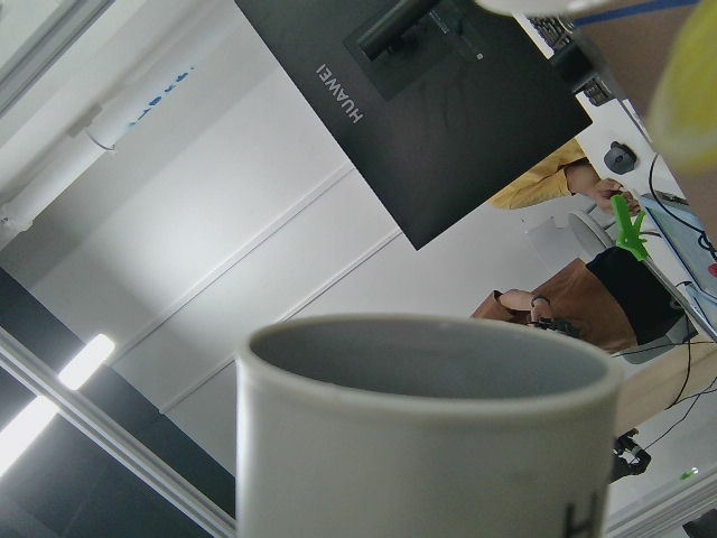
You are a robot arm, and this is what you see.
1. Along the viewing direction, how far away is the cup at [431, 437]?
0.09m.
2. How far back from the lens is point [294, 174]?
2.65m.
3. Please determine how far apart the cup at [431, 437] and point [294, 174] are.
2.63m.
